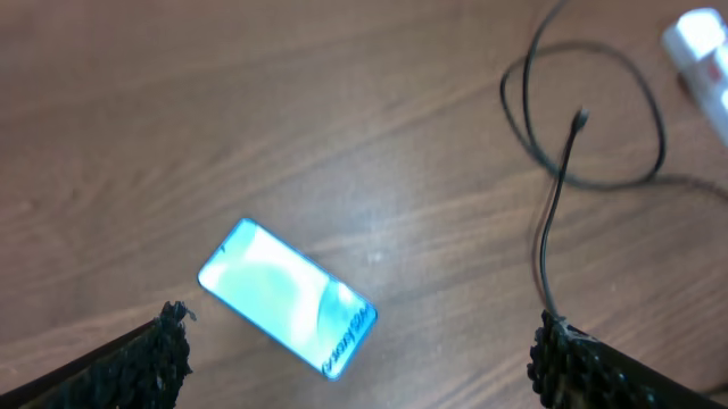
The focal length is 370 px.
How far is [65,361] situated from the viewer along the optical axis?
31.3 cm

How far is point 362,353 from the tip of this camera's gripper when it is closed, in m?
0.266

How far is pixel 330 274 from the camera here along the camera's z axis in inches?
13.85

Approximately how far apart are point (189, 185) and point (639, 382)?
14.52 inches

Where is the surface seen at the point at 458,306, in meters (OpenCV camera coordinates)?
(0.091, 0.098, 0.360)

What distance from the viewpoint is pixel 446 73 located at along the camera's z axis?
0.414 m

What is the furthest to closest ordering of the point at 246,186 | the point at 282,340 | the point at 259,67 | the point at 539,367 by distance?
the point at 259,67 > the point at 246,186 > the point at 282,340 > the point at 539,367

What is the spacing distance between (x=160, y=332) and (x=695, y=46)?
0.595m

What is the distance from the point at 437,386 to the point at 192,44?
1.390ft

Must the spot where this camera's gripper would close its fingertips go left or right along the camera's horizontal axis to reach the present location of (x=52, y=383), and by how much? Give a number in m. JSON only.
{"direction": "left", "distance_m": 0.050}

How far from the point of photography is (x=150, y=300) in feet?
1.087

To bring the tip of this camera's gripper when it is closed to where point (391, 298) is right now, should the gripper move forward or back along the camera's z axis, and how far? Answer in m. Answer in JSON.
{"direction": "forward", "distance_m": 0.259}

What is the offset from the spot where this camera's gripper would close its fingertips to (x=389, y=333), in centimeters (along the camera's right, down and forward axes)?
(2.4, 8.7, 25.2)

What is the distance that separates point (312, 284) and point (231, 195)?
11.7 centimetres

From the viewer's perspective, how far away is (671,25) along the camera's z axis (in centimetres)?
46.4

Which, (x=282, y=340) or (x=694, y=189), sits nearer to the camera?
(x=282, y=340)

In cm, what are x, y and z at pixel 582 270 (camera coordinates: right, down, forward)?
(22.7, 6.8, 38.2)

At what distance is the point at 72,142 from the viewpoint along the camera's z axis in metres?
0.354

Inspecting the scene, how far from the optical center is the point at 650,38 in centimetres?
45.7

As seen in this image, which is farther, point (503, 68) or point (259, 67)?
point (503, 68)

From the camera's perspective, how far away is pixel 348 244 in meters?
0.361

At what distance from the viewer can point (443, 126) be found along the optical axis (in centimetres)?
39.9

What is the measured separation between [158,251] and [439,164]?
28.7 centimetres

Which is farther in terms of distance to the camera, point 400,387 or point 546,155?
point 546,155

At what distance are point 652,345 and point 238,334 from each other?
0.411 meters

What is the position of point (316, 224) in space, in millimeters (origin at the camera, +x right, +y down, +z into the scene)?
(-47, 19, 362)

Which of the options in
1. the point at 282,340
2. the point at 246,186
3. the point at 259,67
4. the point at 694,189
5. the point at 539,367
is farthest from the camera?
the point at 694,189
